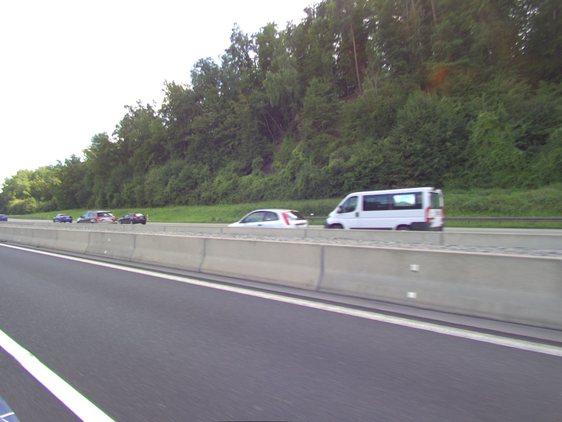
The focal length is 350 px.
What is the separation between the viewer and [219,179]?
2577 inches

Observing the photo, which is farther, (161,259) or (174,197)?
(174,197)

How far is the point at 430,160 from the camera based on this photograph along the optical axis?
42094 millimetres

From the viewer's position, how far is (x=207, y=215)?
5242cm

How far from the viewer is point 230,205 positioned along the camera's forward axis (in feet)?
202

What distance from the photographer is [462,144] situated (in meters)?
43.0

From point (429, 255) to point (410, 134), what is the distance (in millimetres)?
42891

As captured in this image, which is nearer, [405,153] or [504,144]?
[504,144]

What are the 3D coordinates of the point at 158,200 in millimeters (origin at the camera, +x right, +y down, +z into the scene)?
(-26520, -2201, 73780)

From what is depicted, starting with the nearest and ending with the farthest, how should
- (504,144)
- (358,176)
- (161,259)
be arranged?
(161,259), (504,144), (358,176)

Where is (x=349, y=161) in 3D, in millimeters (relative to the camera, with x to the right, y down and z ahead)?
(9389, -6687, 49400)

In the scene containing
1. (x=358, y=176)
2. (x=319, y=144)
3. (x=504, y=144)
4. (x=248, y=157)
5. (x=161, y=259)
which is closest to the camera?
(x=161, y=259)

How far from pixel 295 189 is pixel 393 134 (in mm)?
15454

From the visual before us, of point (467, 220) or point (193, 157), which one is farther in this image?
point (193, 157)

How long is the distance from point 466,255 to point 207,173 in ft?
219

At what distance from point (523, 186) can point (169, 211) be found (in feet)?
168

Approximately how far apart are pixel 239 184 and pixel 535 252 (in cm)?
5904

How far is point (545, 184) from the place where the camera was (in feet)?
120

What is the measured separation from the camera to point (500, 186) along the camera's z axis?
3870 cm

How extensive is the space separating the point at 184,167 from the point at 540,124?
198 ft

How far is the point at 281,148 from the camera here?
63.4 meters

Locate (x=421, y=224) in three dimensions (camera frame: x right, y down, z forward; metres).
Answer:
(5.40, 0.51, 14.00)

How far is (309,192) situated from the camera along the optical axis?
51438 mm
